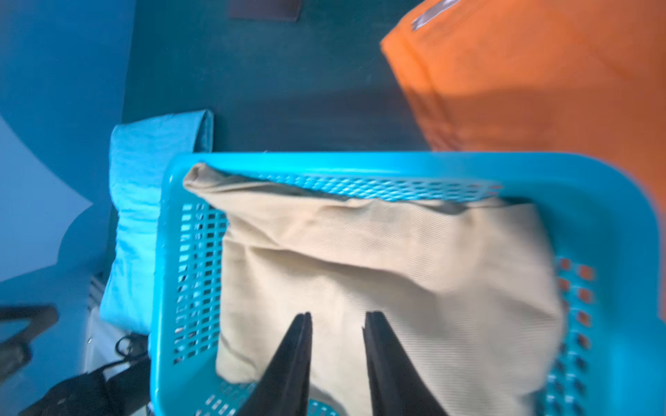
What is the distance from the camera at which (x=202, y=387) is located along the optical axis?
0.271 m

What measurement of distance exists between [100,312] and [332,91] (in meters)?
0.639

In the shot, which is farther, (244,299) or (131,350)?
(131,350)

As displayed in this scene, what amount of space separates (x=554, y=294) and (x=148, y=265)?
20.56 inches

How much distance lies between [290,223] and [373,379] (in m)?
0.163

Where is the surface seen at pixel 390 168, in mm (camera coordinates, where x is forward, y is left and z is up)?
(143, -36, 18)

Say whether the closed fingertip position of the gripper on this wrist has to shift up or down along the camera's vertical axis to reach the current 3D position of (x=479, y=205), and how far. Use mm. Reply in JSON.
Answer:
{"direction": "up", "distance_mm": 47}

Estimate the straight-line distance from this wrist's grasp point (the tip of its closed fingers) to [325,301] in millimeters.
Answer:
130

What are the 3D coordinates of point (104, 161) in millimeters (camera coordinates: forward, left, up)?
(508, 496, 80)

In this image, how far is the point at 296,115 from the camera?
29.4cm

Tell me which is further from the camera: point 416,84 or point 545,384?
point 416,84

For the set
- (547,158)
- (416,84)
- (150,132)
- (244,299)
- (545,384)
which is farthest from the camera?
(150,132)

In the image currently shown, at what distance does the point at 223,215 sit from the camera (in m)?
0.293

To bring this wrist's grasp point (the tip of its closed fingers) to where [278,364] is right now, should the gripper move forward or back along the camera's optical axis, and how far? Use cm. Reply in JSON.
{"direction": "back", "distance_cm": 2.9}

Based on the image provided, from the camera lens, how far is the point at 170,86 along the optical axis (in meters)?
0.421

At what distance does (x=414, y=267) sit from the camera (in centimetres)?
18.5

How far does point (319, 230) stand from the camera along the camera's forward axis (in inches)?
8.61

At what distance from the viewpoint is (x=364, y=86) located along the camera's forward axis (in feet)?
0.837

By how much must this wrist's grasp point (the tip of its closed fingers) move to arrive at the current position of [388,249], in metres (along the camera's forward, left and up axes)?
(0.098, -0.046, 0.013)

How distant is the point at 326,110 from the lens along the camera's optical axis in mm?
275

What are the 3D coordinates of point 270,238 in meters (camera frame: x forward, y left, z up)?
(0.251, 0.066, -0.038)

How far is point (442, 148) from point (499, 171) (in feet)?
0.312

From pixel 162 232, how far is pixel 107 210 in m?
0.445

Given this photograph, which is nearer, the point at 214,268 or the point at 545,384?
the point at 545,384

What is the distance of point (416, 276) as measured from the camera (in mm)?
186

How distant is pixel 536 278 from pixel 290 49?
33.4cm

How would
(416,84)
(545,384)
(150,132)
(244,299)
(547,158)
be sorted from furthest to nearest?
(150,132) > (244,299) > (416,84) > (545,384) > (547,158)
